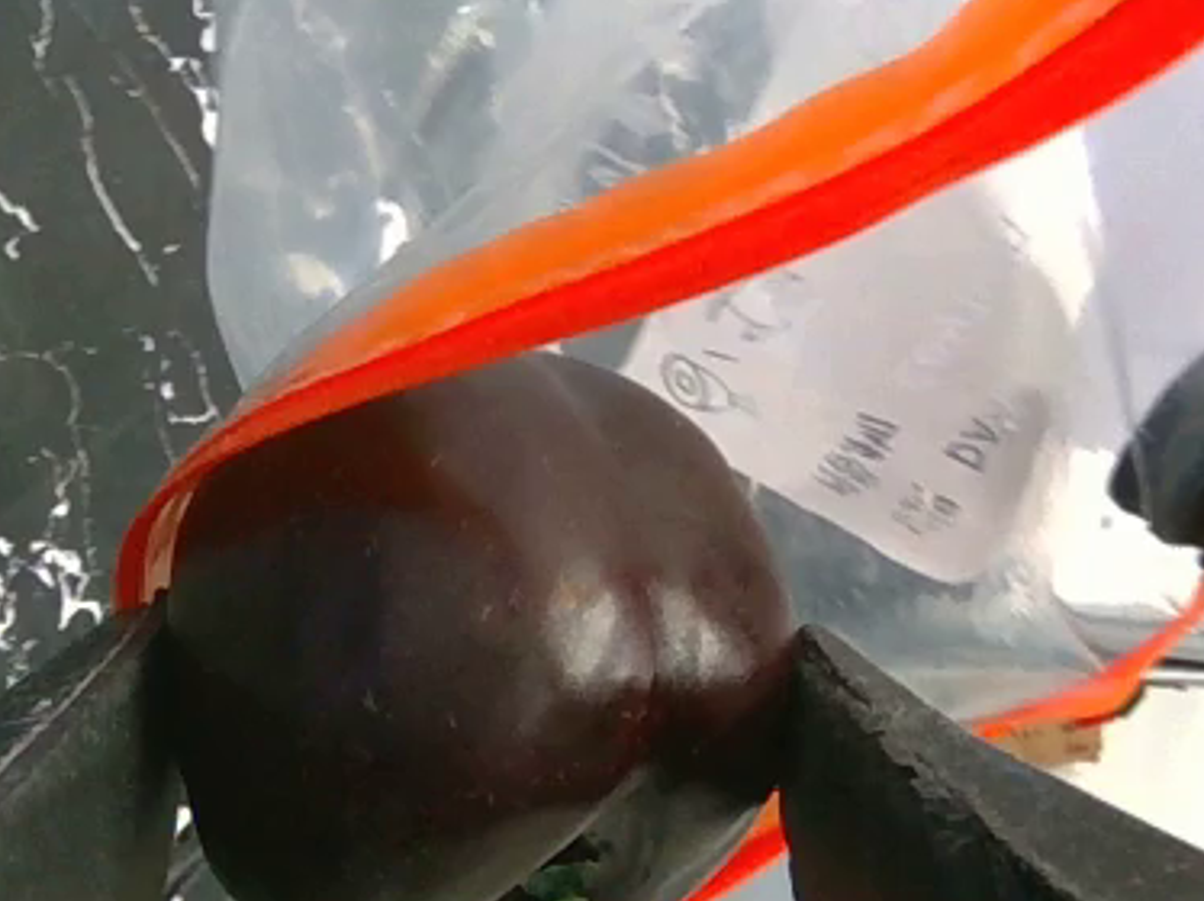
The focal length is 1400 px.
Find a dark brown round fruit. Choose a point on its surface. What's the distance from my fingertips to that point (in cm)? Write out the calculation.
Where the fingertips would meet: at (478, 643), depth ~ 14.9 cm
Dark brown round fruit: at (468, 664), depth ~ 11.4 cm
Ahead = object depth - fingertip depth = 11.4 - 14.9 = -3.5 cm
Right of the fingertips ~ 0.0 cm
Down from the fingertips ~ -0.3 cm
Distance = sqrt(ahead**2 + right**2 + down**2) = sqrt((-3.5)**2 + 0.0**2 + (-0.3)**2) = 3.5 cm
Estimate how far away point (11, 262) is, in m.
0.313
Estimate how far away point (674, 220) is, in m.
0.099
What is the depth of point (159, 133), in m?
0.349
